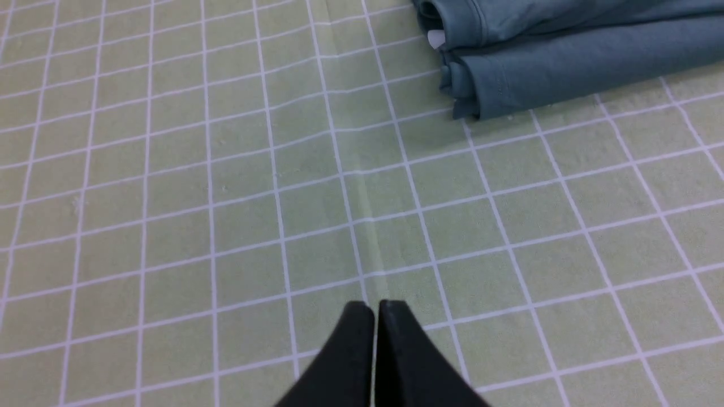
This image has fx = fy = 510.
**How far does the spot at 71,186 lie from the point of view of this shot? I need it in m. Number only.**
0.386

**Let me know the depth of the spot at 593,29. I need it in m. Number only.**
0.356

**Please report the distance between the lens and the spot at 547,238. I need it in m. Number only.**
0.319

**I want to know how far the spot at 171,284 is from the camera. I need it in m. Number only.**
0.336

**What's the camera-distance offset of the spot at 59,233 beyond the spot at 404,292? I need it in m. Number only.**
0.053

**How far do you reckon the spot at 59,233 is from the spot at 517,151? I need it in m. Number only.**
0.328

